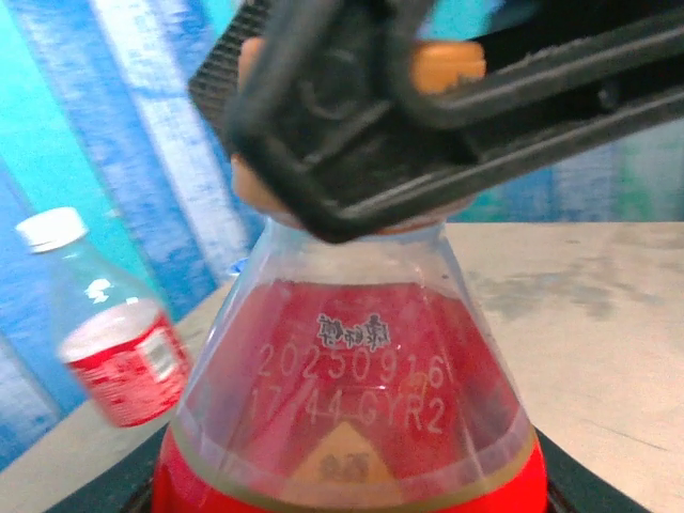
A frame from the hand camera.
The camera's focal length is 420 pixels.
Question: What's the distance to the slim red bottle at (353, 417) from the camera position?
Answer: Approx. 5.8 centimeters

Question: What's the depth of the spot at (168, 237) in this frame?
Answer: Approx. 62.7 centimeters

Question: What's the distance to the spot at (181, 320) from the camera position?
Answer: Approx. 64.4 centimeters

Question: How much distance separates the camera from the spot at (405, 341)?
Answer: Approx. 6.3 centimeters

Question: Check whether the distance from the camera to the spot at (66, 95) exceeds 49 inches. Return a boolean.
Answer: False

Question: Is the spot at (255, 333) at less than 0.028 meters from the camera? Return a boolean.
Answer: False

